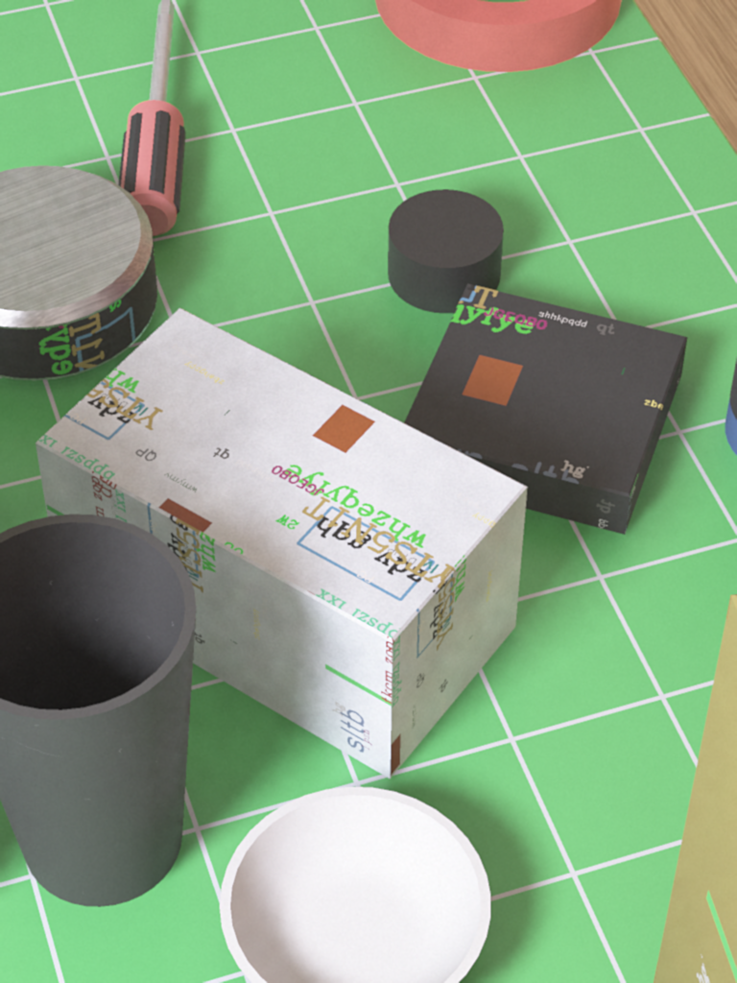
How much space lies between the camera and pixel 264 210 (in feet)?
2.89

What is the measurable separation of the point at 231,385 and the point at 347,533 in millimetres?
71

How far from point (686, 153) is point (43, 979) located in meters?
0.43

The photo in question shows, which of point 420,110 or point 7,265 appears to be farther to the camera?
point 420,110

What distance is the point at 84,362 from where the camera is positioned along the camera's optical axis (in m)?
0.82

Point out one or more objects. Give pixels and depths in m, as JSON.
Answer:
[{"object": "cup", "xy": [81, 652], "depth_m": 0.669}, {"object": "cap", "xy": [443, 248], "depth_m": 0.834}]

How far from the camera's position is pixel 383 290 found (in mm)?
853

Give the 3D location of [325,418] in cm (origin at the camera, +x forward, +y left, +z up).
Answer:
(71.3, 1.3, 2.3)

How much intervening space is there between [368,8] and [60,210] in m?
0.20

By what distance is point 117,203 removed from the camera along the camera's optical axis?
83.3 centimetres

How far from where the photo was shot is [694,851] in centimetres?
57.9

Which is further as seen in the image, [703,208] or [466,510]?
[703,208]

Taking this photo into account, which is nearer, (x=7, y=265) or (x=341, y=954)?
(x=341, y=954)

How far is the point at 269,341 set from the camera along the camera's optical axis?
83.6 cm

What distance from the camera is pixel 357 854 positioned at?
2.248 ft

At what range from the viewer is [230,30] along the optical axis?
3.133 ft

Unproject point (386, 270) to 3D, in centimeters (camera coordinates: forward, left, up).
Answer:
(86.0, -0.7, 8.4)

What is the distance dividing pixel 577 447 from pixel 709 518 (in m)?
0.05
